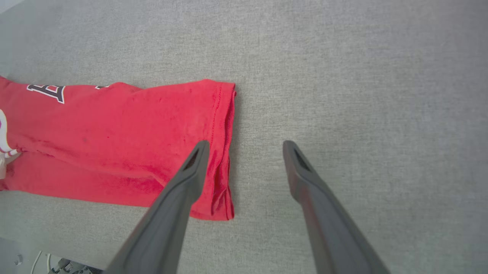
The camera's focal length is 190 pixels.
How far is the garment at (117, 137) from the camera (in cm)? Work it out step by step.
Actual size ≈ 13.5 cm
Opposite edges: (116, 204), (118, 82)
Size in pixels = sqrt((118 - 116)^2 + (204 - 82)^2) = 122 px
Depth = focal length * actual size / size in pixels = 190 * 13.5 / 122 = 21.0 cm
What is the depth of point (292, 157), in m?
0.09
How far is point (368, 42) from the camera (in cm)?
17.2
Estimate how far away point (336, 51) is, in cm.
17.6
